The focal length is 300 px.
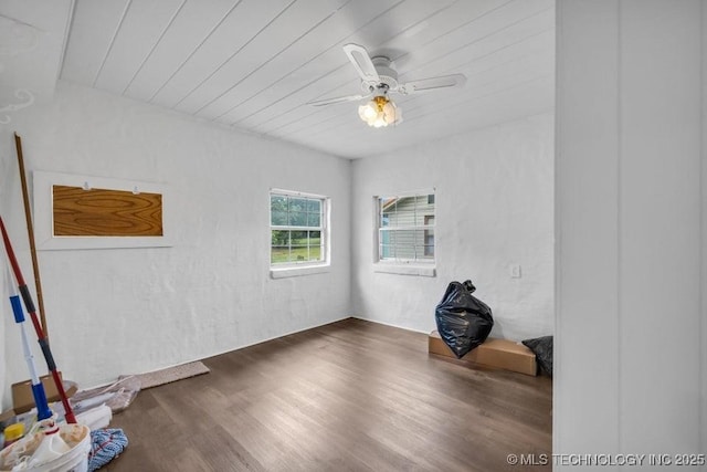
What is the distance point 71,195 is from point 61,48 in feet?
3.82

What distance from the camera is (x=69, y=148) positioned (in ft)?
7.72

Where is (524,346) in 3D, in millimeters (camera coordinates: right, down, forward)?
(1642, 1063, 2896)

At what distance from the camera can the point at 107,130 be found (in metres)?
2.53

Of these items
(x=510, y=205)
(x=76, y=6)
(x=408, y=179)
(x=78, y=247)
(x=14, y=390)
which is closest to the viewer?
(x=76, y=6)

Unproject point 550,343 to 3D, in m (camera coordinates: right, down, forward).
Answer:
(1.79, 0.97, 2.73)

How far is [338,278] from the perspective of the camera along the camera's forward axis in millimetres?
4535

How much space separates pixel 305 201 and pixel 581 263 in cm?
364

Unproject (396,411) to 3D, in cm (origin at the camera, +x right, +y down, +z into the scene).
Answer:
(30, 124, 212)

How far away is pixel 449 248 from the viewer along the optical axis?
3.68m

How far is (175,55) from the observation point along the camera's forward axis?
197 centimetres

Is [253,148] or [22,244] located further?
[253,148]

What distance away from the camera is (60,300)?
7.59 feet

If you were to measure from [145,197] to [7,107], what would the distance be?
3.18 feet

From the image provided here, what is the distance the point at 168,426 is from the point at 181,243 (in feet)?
5.25

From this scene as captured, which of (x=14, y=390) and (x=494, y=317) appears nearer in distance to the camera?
(x=14, y=390)

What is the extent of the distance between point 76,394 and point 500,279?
394 cm

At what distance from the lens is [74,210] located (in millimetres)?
2352

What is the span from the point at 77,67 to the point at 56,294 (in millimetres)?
1670

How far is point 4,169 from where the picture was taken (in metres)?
2.07

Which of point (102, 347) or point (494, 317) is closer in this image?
point (102, 347)

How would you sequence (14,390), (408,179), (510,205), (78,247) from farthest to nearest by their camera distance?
(408,179)
(510,205)
(78,247)
(14,390)

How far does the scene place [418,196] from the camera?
13.4 feet
